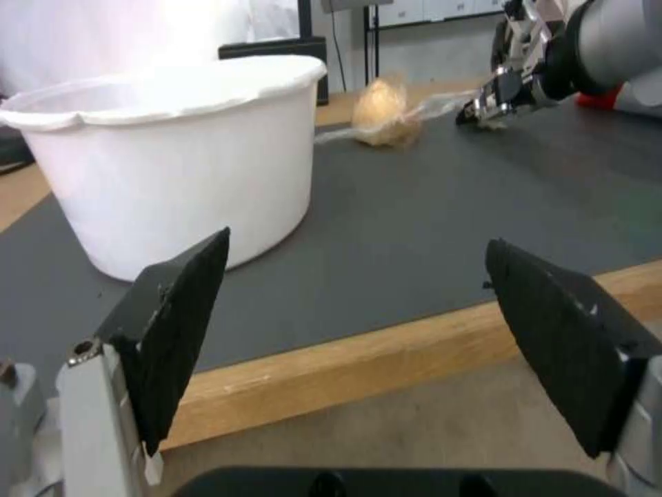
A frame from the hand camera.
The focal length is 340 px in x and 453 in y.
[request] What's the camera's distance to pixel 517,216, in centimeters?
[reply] 27.2
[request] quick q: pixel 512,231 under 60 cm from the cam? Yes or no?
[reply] yes
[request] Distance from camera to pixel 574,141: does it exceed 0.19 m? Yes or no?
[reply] yes
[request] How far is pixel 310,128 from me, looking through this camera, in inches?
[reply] 10.2
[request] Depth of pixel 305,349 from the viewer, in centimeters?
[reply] 18.9
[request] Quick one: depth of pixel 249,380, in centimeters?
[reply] 18.3
